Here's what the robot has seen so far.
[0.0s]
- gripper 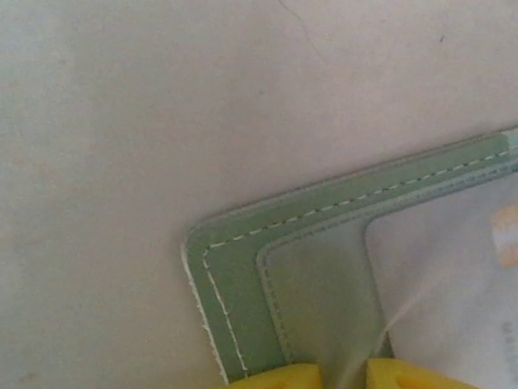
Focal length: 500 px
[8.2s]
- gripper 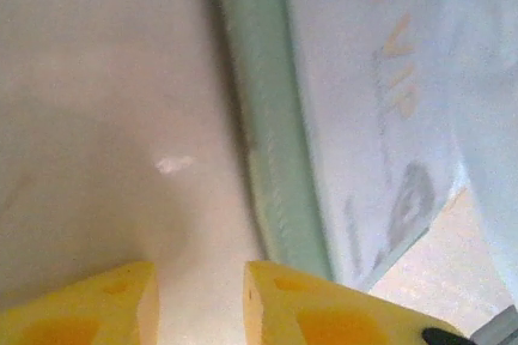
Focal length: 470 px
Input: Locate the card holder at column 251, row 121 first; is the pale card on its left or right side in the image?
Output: Right
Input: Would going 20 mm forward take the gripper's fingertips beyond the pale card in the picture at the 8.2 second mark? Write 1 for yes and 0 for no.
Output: 0
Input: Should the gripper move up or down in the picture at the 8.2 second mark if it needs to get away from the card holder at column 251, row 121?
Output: Down
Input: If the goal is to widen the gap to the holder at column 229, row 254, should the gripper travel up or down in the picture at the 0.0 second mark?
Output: Down
